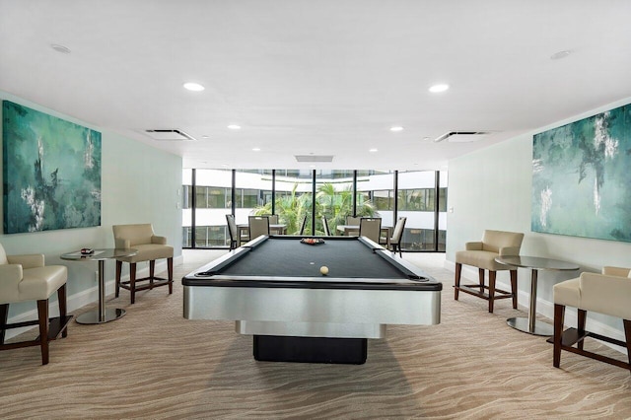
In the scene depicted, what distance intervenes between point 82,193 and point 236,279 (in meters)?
3.36

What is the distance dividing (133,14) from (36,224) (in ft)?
9.39

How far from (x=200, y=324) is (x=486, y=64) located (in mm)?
3581

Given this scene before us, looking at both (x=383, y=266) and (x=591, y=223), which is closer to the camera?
(x=383, y=266)

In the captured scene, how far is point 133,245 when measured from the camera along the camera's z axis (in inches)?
194

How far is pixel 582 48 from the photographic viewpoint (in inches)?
85.9

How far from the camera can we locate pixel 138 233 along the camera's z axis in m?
5.07

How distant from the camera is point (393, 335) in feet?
11.5

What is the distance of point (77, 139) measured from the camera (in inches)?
167

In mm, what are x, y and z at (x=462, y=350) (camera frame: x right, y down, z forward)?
(1353, 1290, 3197)

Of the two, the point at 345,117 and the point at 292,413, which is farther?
the point at 345,117

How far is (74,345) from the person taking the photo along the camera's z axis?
318cm

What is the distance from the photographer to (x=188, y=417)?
2141 mm

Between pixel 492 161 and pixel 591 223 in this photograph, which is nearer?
pixel 591 223

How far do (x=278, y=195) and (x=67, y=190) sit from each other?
6.38 meters

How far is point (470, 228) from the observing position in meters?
6.39

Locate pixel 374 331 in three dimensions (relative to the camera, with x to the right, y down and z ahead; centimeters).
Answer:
(38, 79, 225)

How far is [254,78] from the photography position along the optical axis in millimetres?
2797

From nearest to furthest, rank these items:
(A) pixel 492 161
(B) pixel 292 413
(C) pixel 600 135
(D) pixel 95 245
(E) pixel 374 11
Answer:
(E) pixel 374 11 → (B) pixel 292 413 → (C) pixel 600 135 → (D) pixel 95 245 → (A) pixel 492 161

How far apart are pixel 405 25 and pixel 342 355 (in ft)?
7.88

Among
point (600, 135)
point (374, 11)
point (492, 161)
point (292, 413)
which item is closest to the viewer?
point (374, 11)

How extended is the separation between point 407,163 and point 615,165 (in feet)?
15.0

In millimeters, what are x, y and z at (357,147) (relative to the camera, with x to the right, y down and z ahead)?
(714, -1067, 5934)
